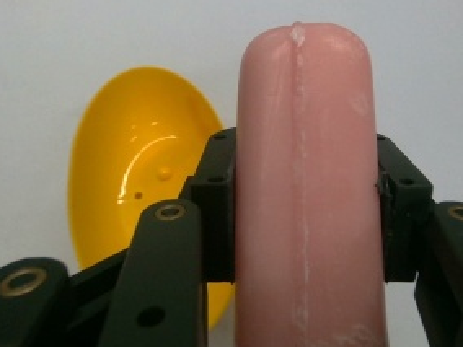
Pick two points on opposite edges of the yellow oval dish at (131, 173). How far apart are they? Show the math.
Real span ≈ 8.9 cm
Edge pixels: (72, 239), (183, 78)
Span in pixels = √((183 - 72)² + (239 - 78)²) = 196 px
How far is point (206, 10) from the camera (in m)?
0.27
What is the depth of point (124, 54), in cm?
24.6
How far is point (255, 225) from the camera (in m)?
0.08
